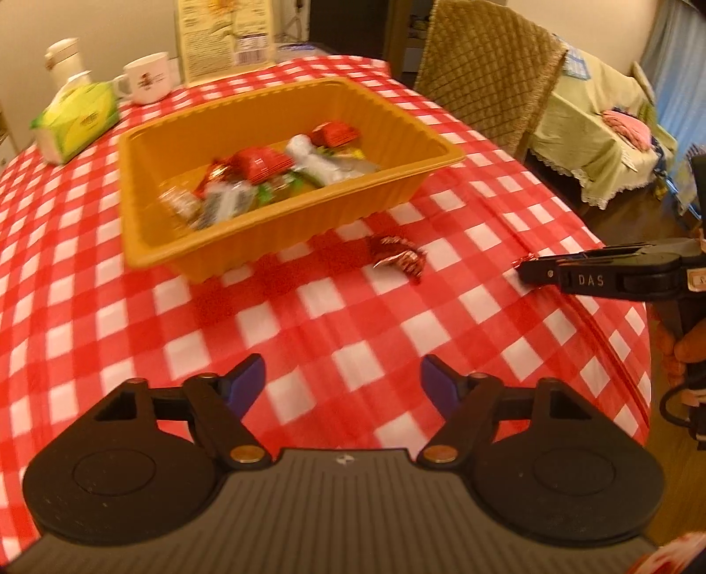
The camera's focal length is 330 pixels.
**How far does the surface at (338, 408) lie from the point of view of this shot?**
188 millimetres

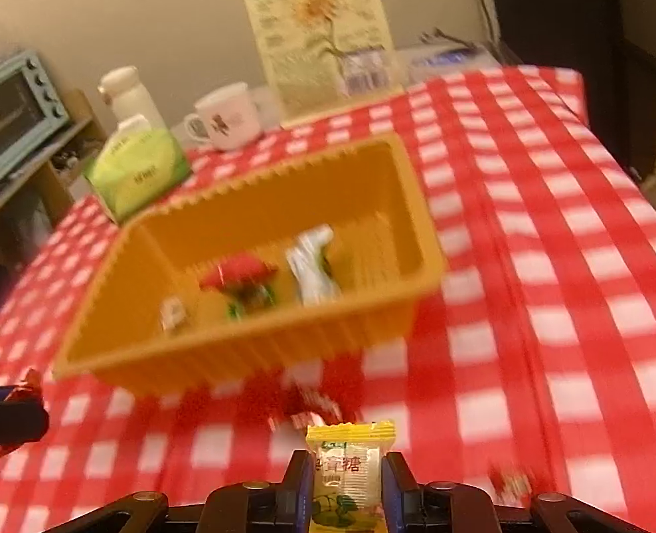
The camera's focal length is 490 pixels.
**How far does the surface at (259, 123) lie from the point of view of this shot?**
731 millimetres

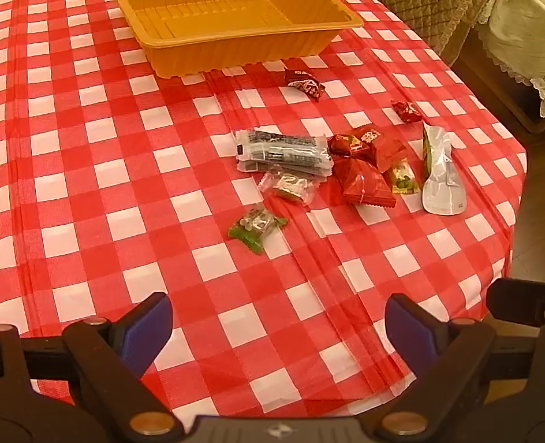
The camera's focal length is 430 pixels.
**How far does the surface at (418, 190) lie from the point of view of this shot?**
422 millimetres

